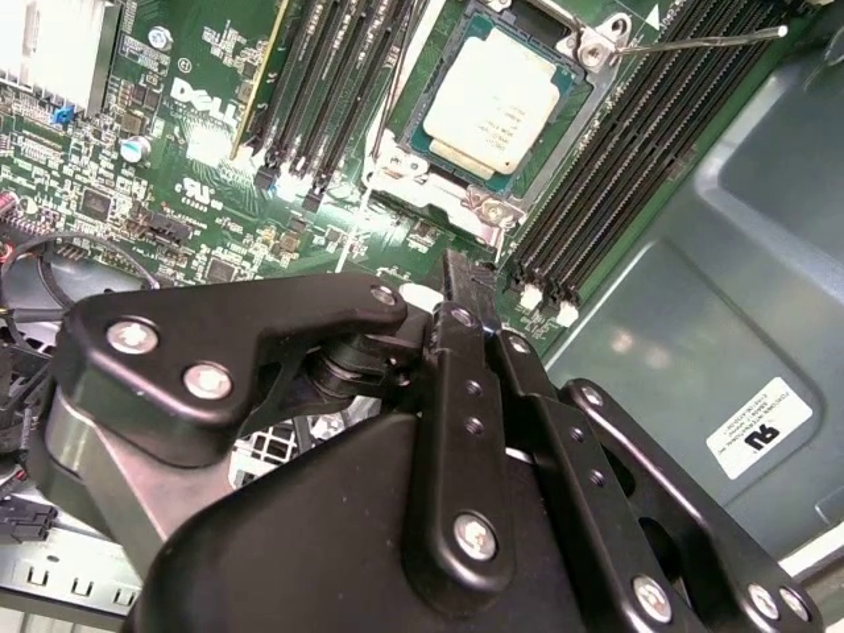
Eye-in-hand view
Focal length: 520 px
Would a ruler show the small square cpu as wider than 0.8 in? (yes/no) Yes
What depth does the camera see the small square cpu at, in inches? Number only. 7.8
